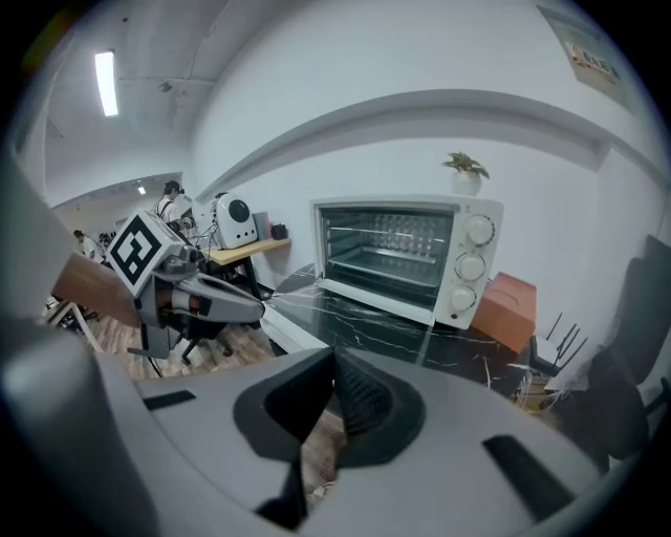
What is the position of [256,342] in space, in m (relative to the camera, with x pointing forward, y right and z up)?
(1.163, -0.686, -0.606)

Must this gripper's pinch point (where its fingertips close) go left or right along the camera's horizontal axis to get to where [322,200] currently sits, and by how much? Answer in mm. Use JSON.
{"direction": "left", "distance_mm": 34}

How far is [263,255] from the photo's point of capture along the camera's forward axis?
1.664 meters

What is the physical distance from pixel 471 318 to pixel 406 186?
69.6cm

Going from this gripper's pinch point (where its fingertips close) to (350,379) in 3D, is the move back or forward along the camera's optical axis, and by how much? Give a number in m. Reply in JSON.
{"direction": "back", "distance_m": 0.024}

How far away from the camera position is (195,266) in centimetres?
16.6

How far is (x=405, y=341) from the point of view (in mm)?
285

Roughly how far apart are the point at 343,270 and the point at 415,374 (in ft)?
1.237

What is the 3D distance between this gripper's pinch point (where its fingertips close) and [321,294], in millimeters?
366

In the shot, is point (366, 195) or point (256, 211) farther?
point (256, 211)

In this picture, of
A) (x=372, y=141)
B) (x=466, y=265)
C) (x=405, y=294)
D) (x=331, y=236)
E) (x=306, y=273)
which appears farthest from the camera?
(x=372, y=141)

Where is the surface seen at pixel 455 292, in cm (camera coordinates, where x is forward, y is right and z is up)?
(25.2, 21.6, -4.1)

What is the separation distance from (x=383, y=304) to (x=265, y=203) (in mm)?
1448

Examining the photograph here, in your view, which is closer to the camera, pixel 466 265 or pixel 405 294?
pixel 466 265

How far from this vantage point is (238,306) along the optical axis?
15.4 cm

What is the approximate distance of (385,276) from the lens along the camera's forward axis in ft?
1.183

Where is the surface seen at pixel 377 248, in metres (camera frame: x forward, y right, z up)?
(0.568, 0.145, 0.081)

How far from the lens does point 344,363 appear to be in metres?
0.090

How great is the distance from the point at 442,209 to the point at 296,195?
1118 millimetres

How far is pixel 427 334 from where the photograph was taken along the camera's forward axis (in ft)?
0.963

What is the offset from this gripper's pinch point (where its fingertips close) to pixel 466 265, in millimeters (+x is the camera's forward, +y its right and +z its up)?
(115, 219, 60)

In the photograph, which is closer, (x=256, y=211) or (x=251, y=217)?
(x=251, y=217)

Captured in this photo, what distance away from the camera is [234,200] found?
993mm

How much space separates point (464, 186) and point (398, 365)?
0.309 metres

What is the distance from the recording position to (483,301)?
0.867 ft

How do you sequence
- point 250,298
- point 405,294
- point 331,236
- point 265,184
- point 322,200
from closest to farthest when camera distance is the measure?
point 250,298 → point 405,294 → point 322,200 → point 331,236 → point 265,184

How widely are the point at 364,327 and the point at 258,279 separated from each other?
1.961 m
